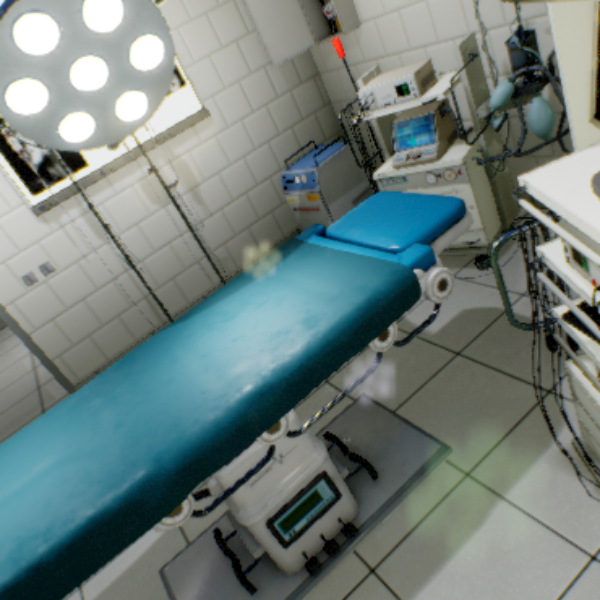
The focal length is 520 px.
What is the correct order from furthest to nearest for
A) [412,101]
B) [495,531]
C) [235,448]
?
[412,101], [495,531], [235,448]

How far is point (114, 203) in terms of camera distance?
377 cm

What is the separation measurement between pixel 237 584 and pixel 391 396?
106 centimetres

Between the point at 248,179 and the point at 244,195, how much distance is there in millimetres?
136

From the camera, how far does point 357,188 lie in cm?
387

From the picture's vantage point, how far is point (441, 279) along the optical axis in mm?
1660

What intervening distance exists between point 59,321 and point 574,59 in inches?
141

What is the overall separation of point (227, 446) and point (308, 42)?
11.1ft

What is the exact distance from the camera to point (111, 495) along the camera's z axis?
1318mm

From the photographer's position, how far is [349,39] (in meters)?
3.80

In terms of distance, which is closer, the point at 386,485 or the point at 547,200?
the point at 547,200

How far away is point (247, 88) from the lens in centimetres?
407

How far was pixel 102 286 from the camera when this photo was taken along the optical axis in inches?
152

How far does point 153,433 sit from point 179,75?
301cm

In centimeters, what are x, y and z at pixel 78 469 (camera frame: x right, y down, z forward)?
(-63, 48, 148)

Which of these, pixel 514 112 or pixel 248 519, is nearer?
pixel 248 519

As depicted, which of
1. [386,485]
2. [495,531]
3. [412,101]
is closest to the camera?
[495,531]

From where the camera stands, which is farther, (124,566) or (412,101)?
(412,101)

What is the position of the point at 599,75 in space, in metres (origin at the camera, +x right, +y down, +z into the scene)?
(0.63, -0.47, 1.09)

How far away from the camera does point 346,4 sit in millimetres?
3518

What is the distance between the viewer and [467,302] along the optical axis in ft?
9.25

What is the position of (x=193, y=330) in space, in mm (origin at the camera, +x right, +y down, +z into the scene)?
(-388, 112, 1902)

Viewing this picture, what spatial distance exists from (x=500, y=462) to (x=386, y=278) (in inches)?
35.3
